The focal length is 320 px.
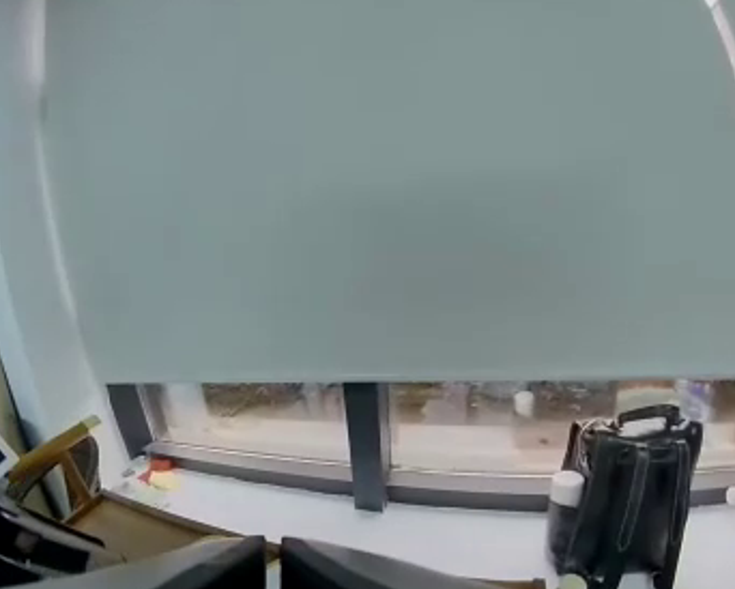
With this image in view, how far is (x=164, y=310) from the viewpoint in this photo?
711mm

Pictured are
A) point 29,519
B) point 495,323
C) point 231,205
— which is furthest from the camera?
point 231,205

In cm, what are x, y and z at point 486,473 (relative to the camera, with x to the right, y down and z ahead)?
(32.9, 43.6, 76.3)

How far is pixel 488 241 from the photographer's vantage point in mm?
564

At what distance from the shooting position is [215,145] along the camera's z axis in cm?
64.0

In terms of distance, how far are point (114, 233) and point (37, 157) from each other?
1.688ft

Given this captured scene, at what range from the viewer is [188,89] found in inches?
25.20

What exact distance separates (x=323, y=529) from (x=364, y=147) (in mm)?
820

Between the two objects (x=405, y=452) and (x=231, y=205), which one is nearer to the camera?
(x=231, y=205)

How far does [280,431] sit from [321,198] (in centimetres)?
72.8

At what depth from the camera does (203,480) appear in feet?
2.696

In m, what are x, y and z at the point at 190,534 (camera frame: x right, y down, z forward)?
(-0.220, 0.309, 0.301)

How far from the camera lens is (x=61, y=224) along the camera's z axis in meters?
0.773

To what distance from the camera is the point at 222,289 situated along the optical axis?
0.670 meters

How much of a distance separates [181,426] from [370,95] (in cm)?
124.0

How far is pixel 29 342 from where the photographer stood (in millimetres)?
641

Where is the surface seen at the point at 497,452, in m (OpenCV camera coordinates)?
(0.378, 0.409, 0.835)

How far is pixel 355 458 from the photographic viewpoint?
2.294 ft

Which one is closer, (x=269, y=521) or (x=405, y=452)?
(x=269, y=521)

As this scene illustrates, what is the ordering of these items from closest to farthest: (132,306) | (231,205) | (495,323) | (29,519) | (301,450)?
1. (29,519)
2. (495,323)
3. (231,205)
4. (132,306)
5. (301,450)

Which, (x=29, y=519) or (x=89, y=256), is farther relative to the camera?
(x=89, y=256)

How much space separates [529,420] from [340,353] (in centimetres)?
60.5

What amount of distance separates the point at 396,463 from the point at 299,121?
0.836 m
